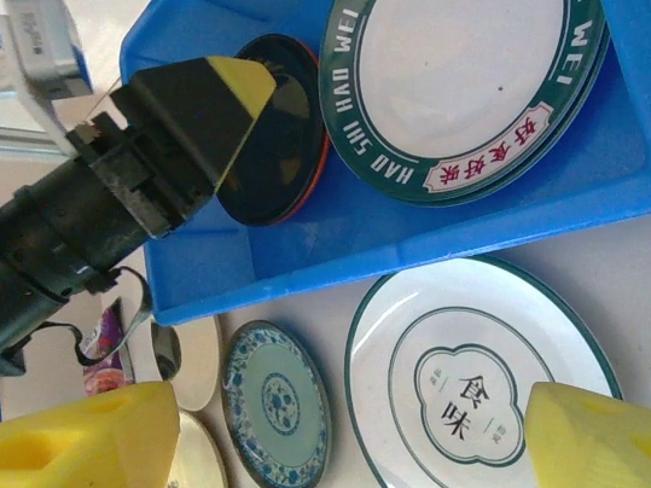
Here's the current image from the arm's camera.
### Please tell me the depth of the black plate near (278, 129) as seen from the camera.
36.9 cm.

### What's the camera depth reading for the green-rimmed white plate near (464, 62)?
26.6 cm.

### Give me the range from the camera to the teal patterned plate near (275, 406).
42.4 cm.

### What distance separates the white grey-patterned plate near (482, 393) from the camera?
27.5 cm.

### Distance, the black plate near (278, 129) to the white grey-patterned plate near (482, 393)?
23.8 cm.

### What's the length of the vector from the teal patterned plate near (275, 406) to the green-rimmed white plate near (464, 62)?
31.9 cm.

